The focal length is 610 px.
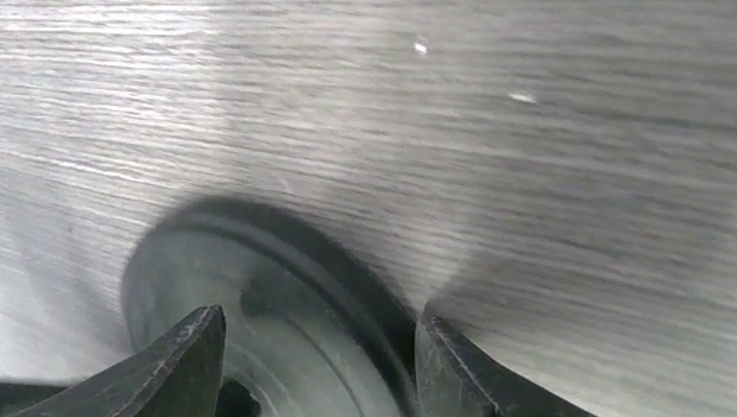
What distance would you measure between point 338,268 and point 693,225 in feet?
0.251

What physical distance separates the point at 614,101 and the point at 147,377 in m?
0.089

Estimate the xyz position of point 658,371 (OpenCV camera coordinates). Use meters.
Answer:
(0.058, 0.033, 0.123)

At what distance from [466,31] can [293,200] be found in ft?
0.206

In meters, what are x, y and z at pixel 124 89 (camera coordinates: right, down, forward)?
(-0.069, -0.033, 0.169)

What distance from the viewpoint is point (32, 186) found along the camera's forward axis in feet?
0.728

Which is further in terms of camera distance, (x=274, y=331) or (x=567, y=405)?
(x=274, y=331)

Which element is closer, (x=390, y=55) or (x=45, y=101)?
(x=390, y=55)

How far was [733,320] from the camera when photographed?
0.363ft

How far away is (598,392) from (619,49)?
73mm

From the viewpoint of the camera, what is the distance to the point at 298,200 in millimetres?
153

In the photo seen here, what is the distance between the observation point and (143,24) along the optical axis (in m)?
0.154

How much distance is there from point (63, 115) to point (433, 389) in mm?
148

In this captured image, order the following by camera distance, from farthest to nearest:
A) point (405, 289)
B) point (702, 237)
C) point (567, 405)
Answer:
point (405, 289)
point (702, 237)
point (567, 405)

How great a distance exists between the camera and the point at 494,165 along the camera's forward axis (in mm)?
121

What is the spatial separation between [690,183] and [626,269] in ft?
0.067

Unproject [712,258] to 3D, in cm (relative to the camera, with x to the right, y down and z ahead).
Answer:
(5.9, 0.9, 10.8)

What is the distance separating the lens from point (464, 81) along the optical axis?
0.384 feet

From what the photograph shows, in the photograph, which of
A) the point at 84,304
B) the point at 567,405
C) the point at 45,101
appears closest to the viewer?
the point at 567,405

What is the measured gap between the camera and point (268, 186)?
156 millimetres

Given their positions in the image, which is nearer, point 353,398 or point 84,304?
point 353,398

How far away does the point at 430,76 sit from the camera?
12.0 centimetres

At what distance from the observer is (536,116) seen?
113 mm
